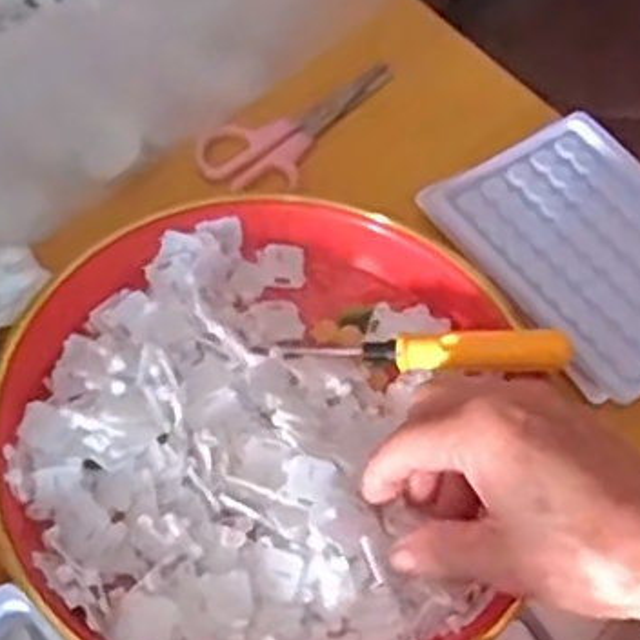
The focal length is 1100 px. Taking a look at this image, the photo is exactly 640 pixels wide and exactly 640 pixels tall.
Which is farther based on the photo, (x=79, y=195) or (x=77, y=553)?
(x=79, y=195)

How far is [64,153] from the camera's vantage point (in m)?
0.506

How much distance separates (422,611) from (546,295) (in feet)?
0.512

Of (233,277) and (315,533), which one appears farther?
(233,277)

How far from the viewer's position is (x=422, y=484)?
0.426m

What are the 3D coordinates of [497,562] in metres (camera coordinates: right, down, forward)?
(0.059, 0.081, 0.367)

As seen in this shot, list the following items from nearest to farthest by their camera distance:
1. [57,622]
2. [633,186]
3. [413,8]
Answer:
[57,622], [633,186], [413,8]

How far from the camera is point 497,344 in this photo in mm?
446

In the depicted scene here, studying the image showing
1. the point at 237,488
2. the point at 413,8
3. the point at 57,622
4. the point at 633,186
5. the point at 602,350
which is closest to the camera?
the point at 57,622

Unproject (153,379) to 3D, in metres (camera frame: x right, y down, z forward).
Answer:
(-0.067, 0.024, 0.442)

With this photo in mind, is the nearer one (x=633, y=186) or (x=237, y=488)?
(x=237, y=488)

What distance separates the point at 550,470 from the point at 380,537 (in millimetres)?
89

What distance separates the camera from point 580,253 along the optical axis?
49.9 cm

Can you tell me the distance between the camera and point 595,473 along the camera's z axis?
354mm

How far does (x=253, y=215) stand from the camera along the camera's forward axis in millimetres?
492

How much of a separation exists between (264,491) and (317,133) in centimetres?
20.2

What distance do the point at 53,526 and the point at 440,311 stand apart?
18.9 cm

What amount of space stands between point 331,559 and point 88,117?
0.238 metres

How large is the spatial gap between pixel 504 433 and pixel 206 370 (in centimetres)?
14.3

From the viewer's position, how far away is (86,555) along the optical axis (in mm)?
412

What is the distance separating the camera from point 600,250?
50.1cm

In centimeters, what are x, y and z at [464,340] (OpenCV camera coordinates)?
(5.8, 0.8, 44.8)

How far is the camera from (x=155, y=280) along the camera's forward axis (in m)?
0.479
